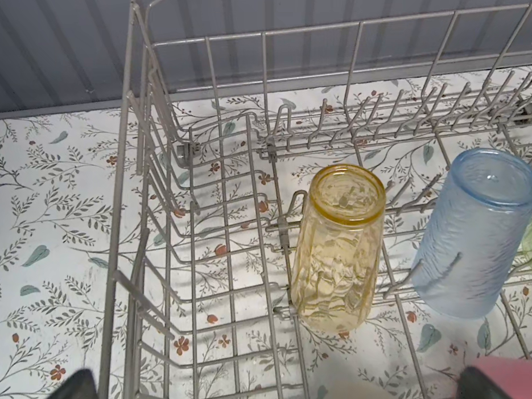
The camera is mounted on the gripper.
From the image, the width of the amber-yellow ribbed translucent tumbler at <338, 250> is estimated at 7 cm.
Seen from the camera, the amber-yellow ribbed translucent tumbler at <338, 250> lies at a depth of 30 cm.
